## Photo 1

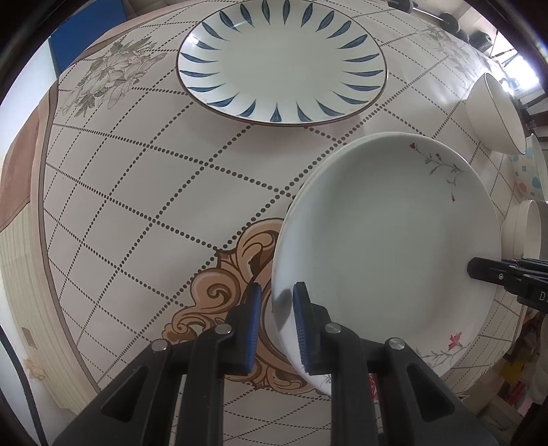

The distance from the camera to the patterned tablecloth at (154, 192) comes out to 0.152 m.
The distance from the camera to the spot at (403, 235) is 0.152 m.
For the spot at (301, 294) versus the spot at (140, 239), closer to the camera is the spot at (301, 294).
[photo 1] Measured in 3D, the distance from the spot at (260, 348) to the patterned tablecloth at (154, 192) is 0.159 m.
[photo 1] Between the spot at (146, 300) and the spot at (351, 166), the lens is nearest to the spot at (351, 166).
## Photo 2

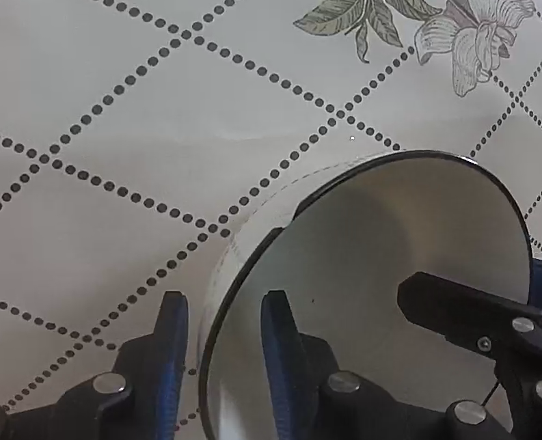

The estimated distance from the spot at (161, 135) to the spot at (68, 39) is 0.046 m.
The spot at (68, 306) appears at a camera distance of 0.137 m.
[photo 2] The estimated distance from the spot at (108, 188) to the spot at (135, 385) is 0.075 m.
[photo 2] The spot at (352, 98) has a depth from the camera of 0.153 m.
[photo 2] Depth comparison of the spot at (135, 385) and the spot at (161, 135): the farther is the spot at (161, 135).
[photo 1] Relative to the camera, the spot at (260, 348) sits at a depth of 0.161 m.
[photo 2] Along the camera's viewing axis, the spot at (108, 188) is 0.133 m out.
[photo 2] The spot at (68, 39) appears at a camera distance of 0.117 m.
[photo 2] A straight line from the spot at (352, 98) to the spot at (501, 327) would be 0.098 m long.
